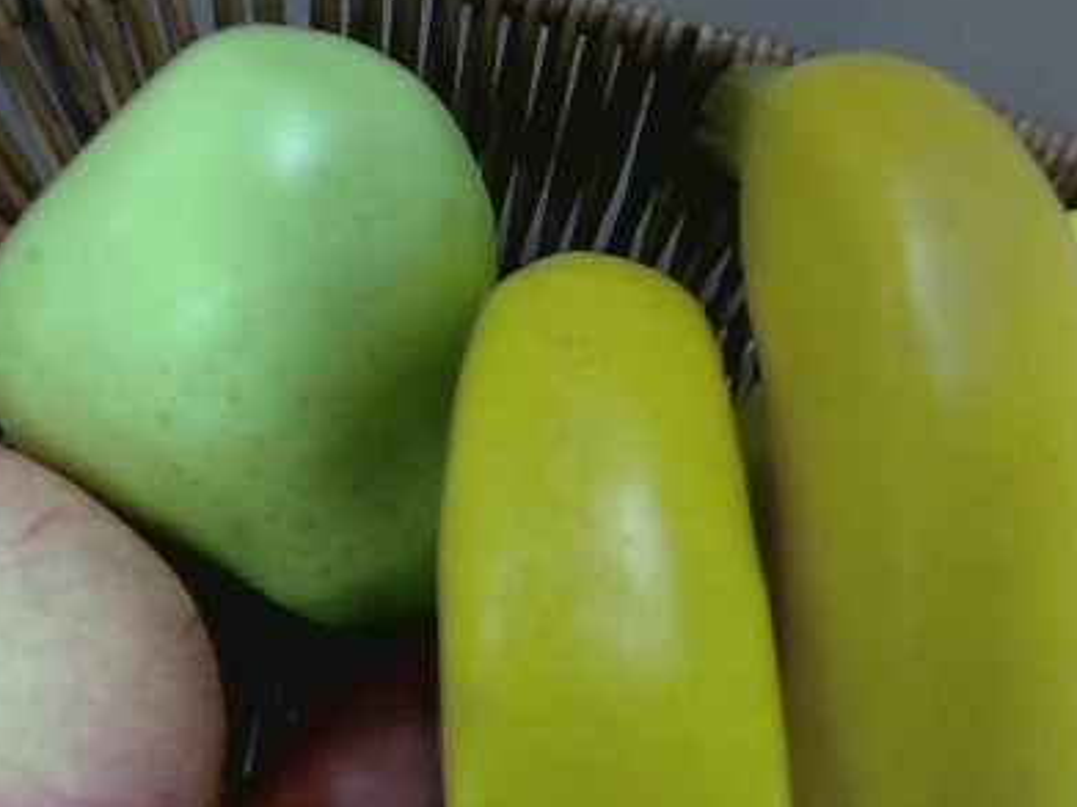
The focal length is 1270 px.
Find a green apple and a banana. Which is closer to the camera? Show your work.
Green apple: at (227, 309), depth ≈ 15.6 cm
Banana: at (959, 557), depth ≈ 10.8 cm
Compare the depths: 10.8 < 15.6
Answer: banana
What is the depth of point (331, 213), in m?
0.158
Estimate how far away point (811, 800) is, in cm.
11.6
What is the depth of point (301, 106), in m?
0.161
